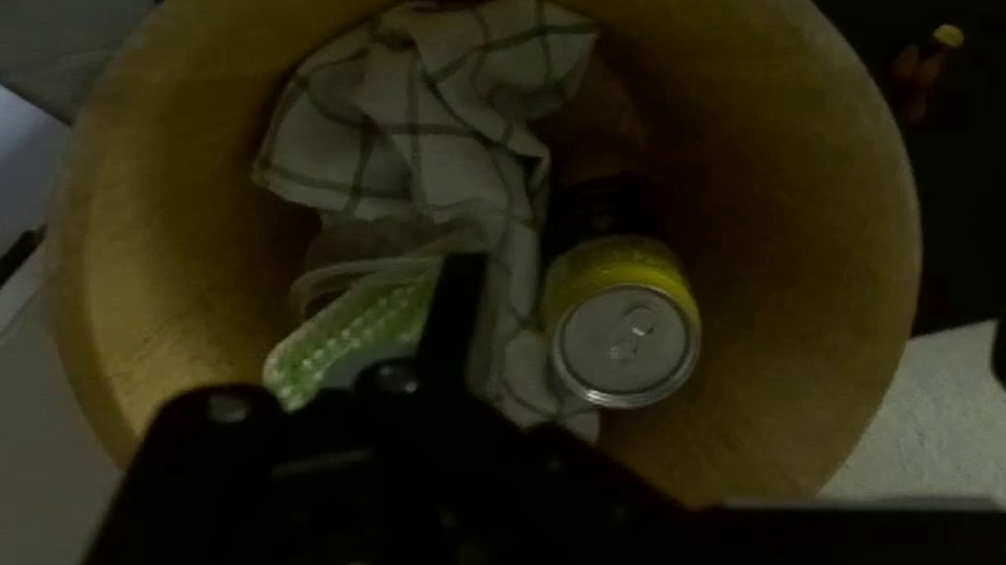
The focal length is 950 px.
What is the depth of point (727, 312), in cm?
42.3
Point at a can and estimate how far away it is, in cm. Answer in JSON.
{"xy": [623, 314], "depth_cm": 33.9}
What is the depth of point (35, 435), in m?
0.683
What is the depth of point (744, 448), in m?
0.403
